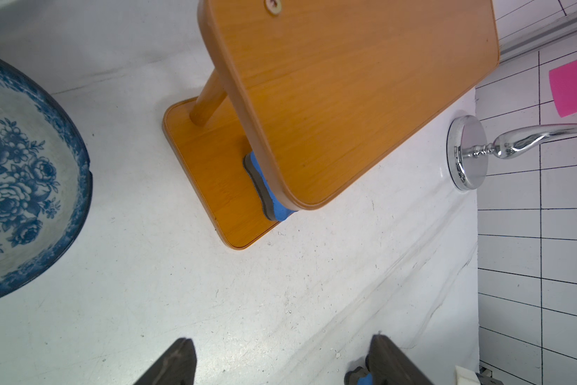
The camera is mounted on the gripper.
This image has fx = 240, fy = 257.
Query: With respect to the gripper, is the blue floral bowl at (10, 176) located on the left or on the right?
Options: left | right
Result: left
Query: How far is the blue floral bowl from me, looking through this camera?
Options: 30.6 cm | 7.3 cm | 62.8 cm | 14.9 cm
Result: 14.9 cm
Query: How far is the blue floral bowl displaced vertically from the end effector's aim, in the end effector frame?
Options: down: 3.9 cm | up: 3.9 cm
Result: up: 3.9 cm
